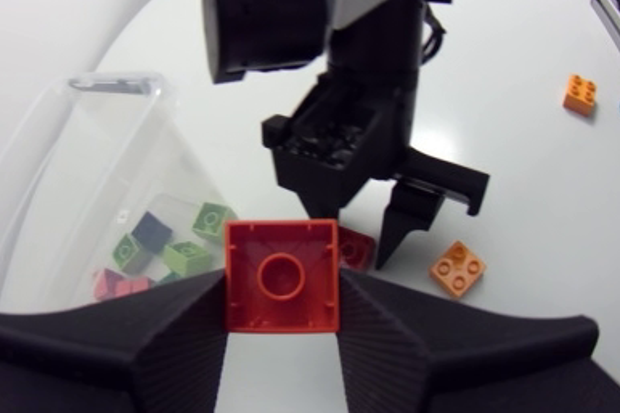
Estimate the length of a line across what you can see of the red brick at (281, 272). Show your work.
Physical span ≈ 3.2 cm
Opposite edges: (281, 220), (281, 333)
Span in the image = 333 - 220 = 113 px
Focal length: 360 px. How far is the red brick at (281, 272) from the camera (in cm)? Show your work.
Depth = focal length · physical span / span in the image = 360 · 3.2 / 113 = 10.2 cm
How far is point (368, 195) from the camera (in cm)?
31.1
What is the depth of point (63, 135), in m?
0.294
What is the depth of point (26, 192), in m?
0.268
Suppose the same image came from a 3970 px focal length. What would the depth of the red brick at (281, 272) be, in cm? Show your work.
Depth = focal length · physical span / span in the image = 3970 · 3.2 / 113 = 112.4 cm
